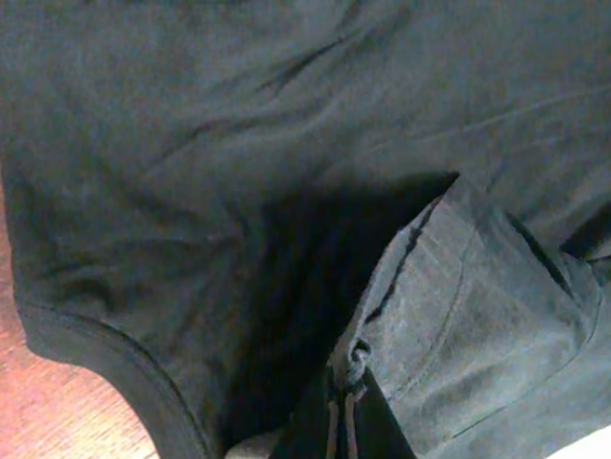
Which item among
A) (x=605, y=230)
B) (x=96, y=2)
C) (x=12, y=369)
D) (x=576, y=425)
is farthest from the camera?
(x=576, y=425)

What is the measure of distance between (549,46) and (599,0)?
0.132ft

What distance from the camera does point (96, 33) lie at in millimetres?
213

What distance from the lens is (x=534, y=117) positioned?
25.2cm

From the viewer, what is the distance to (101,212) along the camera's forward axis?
0.227 meters

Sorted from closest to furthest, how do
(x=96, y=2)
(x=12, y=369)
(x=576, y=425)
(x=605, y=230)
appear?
(x=96, y=2), (x=12, y=369), (x=605, y=230), (x=576, y=425)

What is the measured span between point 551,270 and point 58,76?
0.265 meters

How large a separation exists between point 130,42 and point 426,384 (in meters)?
0.211

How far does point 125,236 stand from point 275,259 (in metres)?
0.071

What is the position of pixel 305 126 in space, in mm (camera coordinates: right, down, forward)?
(0, -50, 234)

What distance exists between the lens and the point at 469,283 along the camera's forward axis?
23.6 cm

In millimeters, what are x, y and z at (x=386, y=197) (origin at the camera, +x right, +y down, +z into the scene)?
(43, -17, 247)

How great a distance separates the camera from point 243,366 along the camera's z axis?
250 mm

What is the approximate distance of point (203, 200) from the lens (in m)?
0.233

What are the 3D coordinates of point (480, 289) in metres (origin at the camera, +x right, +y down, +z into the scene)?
(0.088, 0.030, 0.236)

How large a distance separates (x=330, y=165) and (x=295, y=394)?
0.122 meters

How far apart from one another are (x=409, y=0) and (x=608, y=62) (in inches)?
4.87

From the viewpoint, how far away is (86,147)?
22.1 centimetres

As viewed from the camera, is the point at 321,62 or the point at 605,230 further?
the point at 605,230

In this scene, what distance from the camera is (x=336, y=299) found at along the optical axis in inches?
9.93

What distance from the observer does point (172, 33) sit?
21.7 cm

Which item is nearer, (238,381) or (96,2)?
(96,2)
